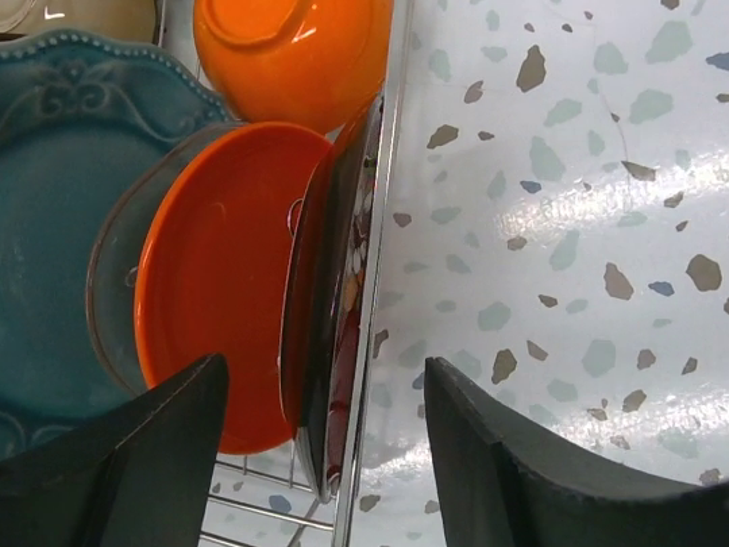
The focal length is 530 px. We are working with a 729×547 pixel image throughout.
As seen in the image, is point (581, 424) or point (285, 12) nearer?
point (285, 12)

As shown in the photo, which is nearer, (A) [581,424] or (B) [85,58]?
(B) [85,58]

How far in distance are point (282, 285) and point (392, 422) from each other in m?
0.13

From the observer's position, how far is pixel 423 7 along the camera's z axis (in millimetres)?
305

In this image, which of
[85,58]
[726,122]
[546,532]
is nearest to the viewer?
[546,532]

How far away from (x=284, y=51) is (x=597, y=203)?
177mm

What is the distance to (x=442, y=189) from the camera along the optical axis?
0.30 meters

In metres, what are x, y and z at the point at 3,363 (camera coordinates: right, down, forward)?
(-0.144, 0.036, 0.205)

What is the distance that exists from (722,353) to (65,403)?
31.5 cm

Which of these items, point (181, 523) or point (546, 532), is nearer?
point (546, 532)

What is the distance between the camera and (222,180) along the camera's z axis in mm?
206

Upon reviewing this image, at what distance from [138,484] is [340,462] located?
0.416 feet

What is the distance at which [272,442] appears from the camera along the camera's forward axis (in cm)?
24.3

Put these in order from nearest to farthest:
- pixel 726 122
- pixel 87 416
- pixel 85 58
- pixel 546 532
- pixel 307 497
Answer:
pixel 546 532 < pixel 85 58 < pixel 87 416 < pixel 726 122 < pixel 307 497

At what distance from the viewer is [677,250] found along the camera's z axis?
27.0 cm

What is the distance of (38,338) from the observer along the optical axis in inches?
8.46

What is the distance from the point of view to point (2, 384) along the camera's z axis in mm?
205

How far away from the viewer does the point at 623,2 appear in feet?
0.91

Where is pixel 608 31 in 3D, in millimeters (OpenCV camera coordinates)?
(128, -127, 278)

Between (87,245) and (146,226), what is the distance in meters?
0.05

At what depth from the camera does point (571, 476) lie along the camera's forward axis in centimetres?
6.9

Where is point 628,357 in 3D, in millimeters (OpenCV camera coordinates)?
(138, 44, 276)

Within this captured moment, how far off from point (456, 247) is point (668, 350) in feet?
0.40
